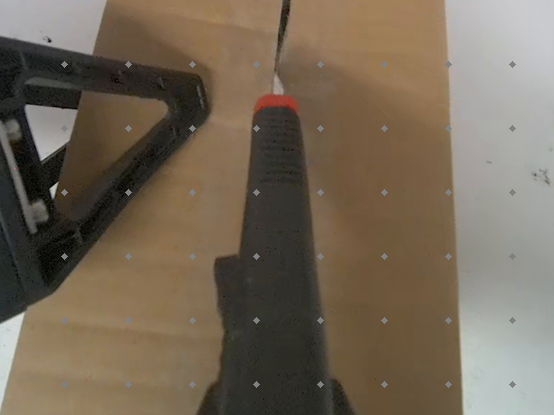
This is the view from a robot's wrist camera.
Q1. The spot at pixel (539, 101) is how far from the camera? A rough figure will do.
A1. approx. 362 millimetres

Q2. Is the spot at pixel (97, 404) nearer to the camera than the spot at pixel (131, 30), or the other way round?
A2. the spot at pixel (97, 404)

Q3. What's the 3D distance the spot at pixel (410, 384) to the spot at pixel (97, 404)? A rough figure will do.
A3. approx. 91 millimetres

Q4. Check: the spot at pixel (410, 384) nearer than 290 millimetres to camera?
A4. yes

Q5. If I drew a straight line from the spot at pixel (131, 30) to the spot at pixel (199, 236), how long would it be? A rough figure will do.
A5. approx. 78 millimetres

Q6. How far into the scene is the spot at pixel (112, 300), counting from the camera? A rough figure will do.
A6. approx. 152 millimetres

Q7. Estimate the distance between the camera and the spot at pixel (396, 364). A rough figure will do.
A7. approx. 153 millimetres

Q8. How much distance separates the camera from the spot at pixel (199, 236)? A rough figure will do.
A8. approx. 158 millimetres

